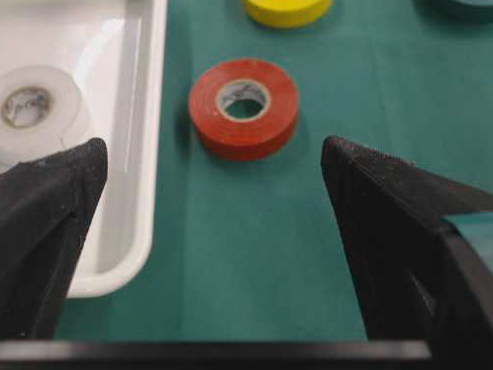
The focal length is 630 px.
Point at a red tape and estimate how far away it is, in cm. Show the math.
Pixel: (232, 138)
Edge pixels: (189, 109), (298, 109)
Size in the image = 298 - 189 = 109 px
Actual size ≈ 7.3 cm
Depth = focal length · actual size / size in the image = 630 · 7.3 / 109 = 42.2 cm
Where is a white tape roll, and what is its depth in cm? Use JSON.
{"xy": [31, 115], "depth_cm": 44.7}
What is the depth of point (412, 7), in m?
0.485
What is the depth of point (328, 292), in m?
0.361
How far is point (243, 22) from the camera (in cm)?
49.5
